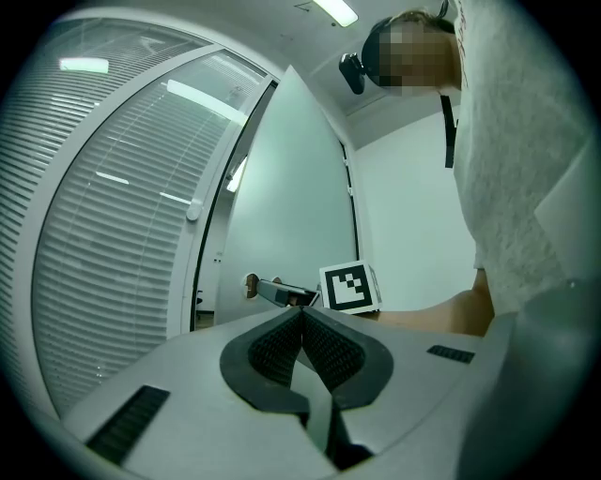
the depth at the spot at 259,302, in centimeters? Its depth is about 39.9cm.
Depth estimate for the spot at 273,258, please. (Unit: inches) Estimated at 18.5in.
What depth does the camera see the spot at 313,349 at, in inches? The depth is 3.4in.
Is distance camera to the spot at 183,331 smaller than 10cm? No
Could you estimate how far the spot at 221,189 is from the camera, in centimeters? The spot at 221,189 sits about 37.4cm away.
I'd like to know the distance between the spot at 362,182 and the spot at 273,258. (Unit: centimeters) Close to 121.5cm.
